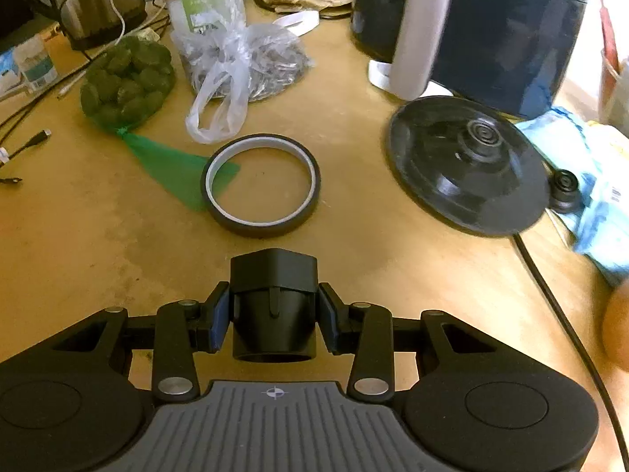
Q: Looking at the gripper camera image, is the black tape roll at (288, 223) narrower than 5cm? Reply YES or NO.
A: NO
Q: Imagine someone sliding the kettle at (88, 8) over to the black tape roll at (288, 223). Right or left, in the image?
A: right
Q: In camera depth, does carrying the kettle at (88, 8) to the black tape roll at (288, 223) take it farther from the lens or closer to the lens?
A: closer
